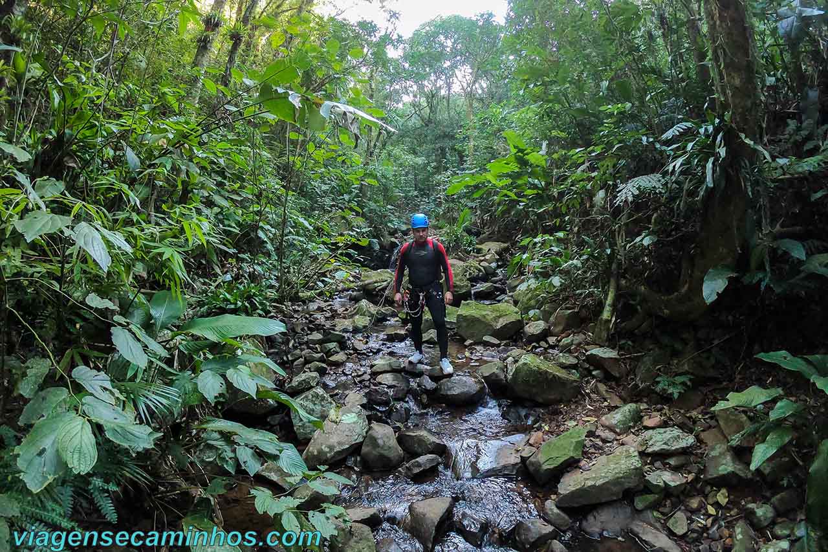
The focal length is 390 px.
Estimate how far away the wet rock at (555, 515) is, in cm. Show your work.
Opposite edges: (543, 503), (568, 528)
Actual span ≈ 26.1 cm
Span in the image = √((568 − 543)² + (528 − 503)²) = 35 px
Depth = focal length × actual span / span in the image = 390 × 26.1 / 35 = 290.8 cm
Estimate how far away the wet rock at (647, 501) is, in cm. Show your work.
Opposite edges: (633, 503), (661, 497)
Actual span ≈ 21.1 cm
Span in the image = √((661 − 633)² + (503 − 497)²) = 29 px
Depth = focal length × actual span / span in the image = 390 × 21.1 / 29 = 283.8 cm
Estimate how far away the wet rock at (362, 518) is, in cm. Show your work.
Opposite edges: (348, 517), (382, 517)
Actual span ≈ 24.5 cm
Span in the image = 382 − 348 = 34 px
Depth = focal length × actual span / span in the image = 390 × 24.5 / 34 = 281.0 cm
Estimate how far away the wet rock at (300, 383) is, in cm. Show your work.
Opposite edges: (285, 391), (319, 374)
Actual span ≈ 41.0 cm
Span in the image = √((319 − 285)² + (391 − 374)²) = 38 px
Depth = focal length × actual span / span in the image = 390 × 41.0 / 38 = 420.8 cm
